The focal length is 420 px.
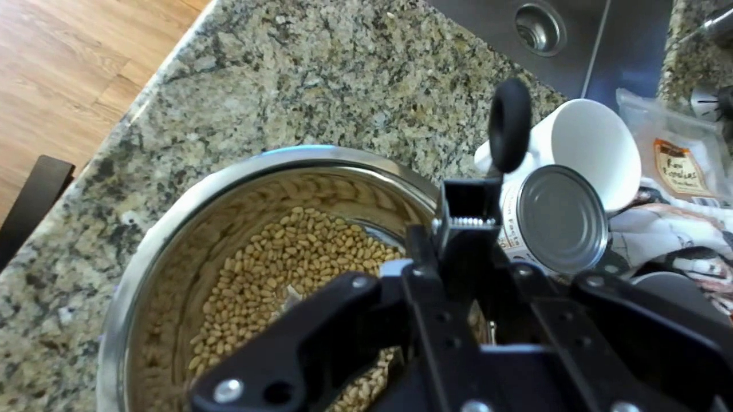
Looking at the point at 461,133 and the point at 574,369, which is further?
the point at 461,133

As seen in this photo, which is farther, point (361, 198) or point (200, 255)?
point (361, 198)

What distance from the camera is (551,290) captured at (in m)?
0.12

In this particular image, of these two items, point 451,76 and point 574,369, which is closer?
point 574,369

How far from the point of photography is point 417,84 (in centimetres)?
40.3

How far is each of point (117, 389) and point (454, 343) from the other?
7.36 inches

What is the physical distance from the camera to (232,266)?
0.29 metres

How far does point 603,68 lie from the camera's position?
69.0 centimetres

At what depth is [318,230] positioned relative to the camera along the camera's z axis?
1.025 ft

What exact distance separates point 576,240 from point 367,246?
0.15m

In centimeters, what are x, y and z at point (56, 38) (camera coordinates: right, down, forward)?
(-81.4, -43.8, 109.4)

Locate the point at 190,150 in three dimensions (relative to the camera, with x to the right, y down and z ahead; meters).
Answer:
(-0.135, -0.043, 0.317)

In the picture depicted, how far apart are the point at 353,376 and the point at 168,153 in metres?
0.26

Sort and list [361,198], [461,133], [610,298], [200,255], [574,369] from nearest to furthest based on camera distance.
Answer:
[574,369] → [610,298] → [200,255] → [361,198] → [461,133]

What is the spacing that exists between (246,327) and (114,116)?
1041 millimetres

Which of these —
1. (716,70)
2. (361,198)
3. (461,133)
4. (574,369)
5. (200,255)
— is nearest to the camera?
(574,369)

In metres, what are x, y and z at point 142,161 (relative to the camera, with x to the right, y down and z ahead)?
(-0.164, -0.033, 0.304)

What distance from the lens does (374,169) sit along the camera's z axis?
26.9 centimetres

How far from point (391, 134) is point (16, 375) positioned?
312 mm

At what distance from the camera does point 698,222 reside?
377mm

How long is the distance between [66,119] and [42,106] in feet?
0.20

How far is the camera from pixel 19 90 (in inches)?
40.79

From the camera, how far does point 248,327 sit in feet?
0.95
